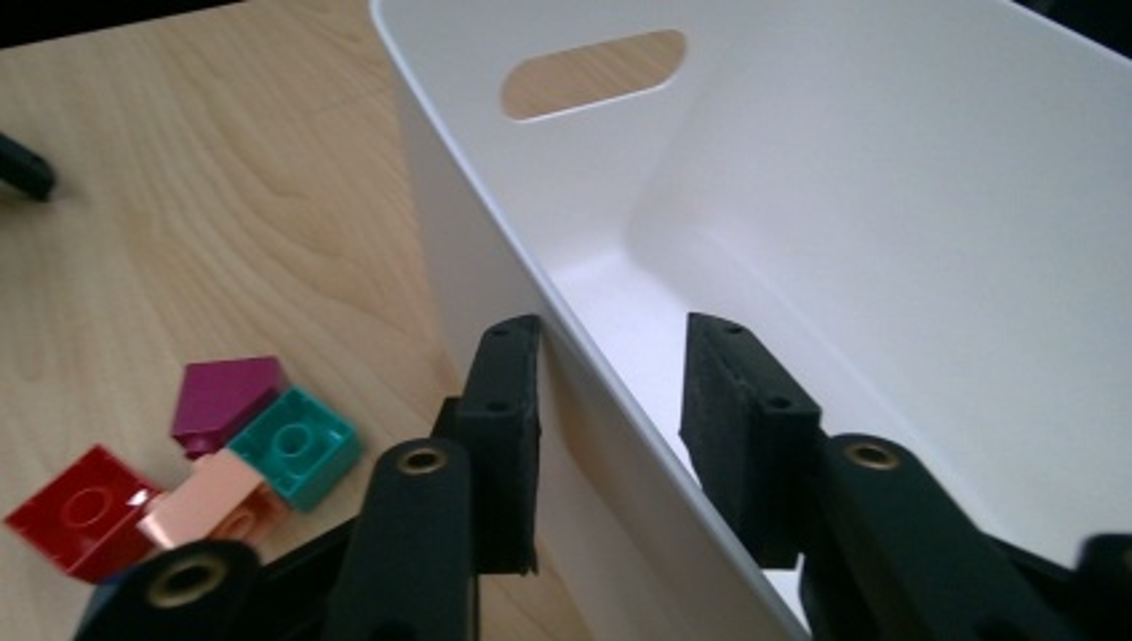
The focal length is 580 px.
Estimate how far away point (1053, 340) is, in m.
0.19
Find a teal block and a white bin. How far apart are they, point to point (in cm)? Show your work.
Teal block: pixel (297, 444), depth ≈ 21.2 cm
White bin: pixel (855, 193), depth ≈ 23.9 cm
Gap across the image ≈ 23.9 cm
Depth gap = 23.9 − 21.2 = 2.7 cm
Total distance = √(gap across the image² + depth gap²) = √(23.9² + 2.7²) = 24.1 cm
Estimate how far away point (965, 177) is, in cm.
20.2
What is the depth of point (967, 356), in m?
0.22
